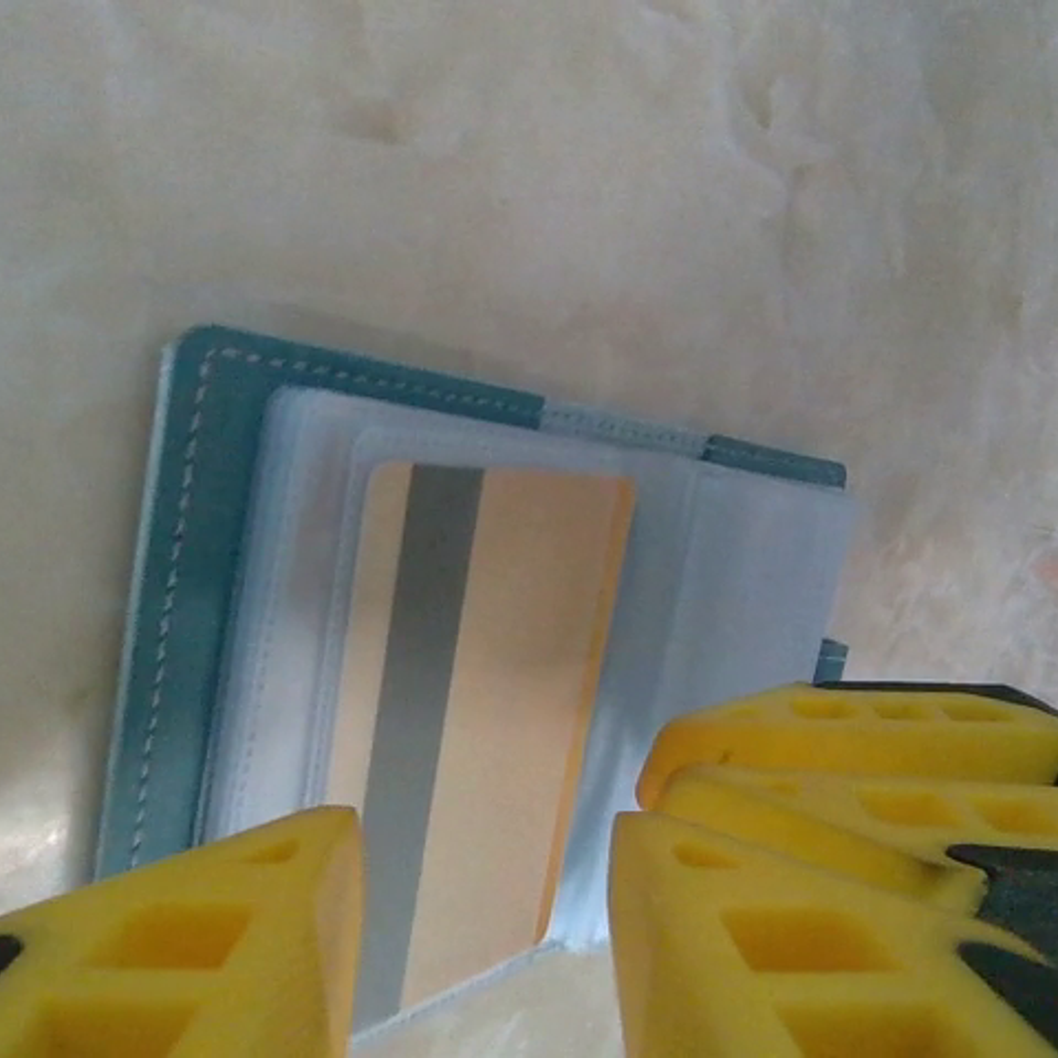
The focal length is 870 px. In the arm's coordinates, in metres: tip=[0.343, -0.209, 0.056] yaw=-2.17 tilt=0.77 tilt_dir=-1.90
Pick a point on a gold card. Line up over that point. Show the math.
Gold card: at (494, 684)
Spot straight below the gripper: (341, 756)
Error right in the picture ~ 0.026 m
Error up in the picture ~ 0.002 m
Picture right, in the arm's axes = (cos(yaw), sin(yaw)) = (cos(-2.17), sin(-2.17)) = (-0.564, -0.826)
Picture up, in the arm's axes = (-sin(yaw), cos(yaw)) = (0.826, -0.564)
Move = error right * picture right + error up * picture up = 0.026 * (-0.564, -0.826) + 0.002 * (0.826, -0.564) = (-0.013, -0.023) m
Target = tip + move = (0.343, -0.209) + (-0.013, -0.023) = (0.330, -0.232) m
Distance to move = sqrt((-0.013)**2 + (-0.023)**2) = 0.026 m
Lined up before the move (within 0.02 m)? 0.026 >= 0.02, so no
